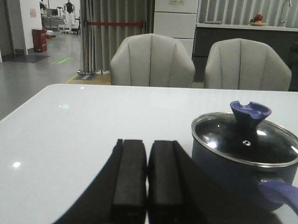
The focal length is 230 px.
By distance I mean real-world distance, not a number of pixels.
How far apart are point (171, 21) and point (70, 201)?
2.920 m

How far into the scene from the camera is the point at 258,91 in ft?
3.015

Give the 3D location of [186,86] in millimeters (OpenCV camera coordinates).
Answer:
(208, -84, 1282)

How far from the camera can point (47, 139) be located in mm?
504

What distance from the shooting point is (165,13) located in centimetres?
295.3

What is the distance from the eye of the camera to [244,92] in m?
0.896

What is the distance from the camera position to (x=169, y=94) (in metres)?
0.834

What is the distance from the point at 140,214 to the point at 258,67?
141.4 centimetres

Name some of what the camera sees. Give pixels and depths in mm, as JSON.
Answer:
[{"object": "pot", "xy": [232, 165], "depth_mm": 313}]

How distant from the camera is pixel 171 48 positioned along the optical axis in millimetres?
1325

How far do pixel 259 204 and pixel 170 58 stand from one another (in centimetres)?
107.6

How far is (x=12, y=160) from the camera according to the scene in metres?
0.427

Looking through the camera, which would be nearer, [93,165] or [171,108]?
[93,165]

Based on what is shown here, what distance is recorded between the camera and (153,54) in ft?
4.439

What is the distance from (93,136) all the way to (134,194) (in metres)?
0.469

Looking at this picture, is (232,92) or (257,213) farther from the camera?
(232,92)

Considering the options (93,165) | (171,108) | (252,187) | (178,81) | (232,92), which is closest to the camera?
(252,187)

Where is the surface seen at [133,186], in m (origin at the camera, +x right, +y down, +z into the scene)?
(-0.006, 0.030, 0.080)
